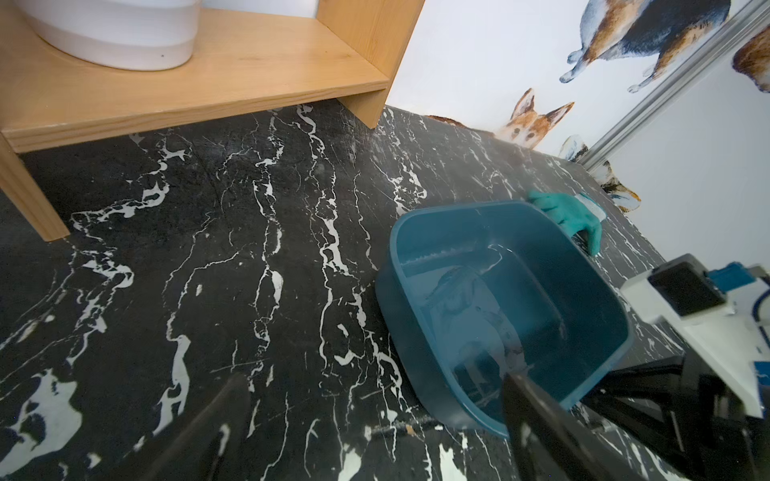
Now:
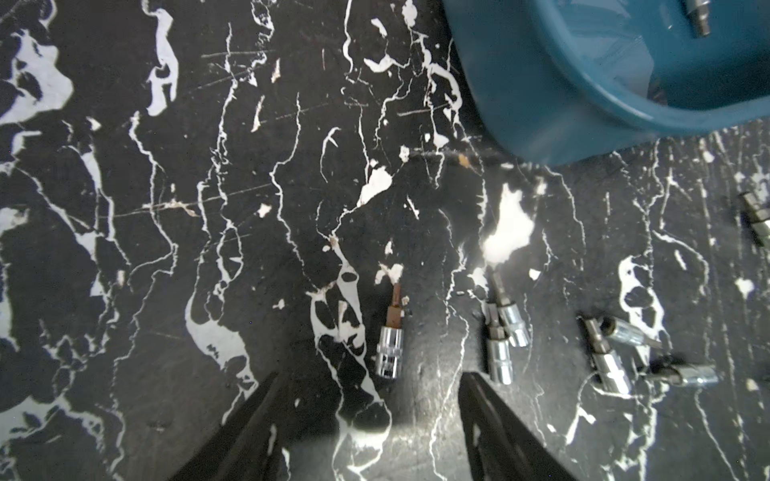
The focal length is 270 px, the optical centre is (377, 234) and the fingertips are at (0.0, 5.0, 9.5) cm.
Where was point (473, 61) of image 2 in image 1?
[403, 351]
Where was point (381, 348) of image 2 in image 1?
out of view
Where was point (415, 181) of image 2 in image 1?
[378, 458]
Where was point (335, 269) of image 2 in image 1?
out of view
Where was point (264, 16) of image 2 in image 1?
[262, 331]
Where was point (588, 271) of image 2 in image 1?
out of view
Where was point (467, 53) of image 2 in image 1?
[399, 345]
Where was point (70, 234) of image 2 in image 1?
out of view
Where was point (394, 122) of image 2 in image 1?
[358, 405]
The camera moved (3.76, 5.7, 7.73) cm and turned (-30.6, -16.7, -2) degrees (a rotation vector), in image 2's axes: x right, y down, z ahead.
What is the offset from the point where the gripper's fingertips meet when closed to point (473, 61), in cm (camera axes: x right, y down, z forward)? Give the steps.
Match in image 1: (403, 351)
Lens distortion: small, but non-square pixels can throw off triangulation
Estimated depth ≈ 12.8 cm
Right of the camera ≈ 4.6 cm
Down from the camera ≈ -7.7 cm
From the fingertips = (right, down, depth) - fingertips = (4.6, -7.7, 12.8) - (0.0, 5.0, 9.5) = (4.6, -12.7, 3.3) cm
Is that point where the fingertips would close? no
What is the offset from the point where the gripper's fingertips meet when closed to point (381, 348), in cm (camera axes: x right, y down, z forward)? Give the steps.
Match in image 1: out of view, so can't triangulate
Estimated depth ≈ 12.1 cm
Right of the camera ≈ 0.2 cm
Down from the camera ≈ 4.8 cm
From the fingertips = (right, down, depth) - fingertips = (0.2, 4.8, 12.1) - (0.0, 5.0, 9.5) = (0.2, -0.2, 2.6) cm
Is that point where the fingertips would close? no
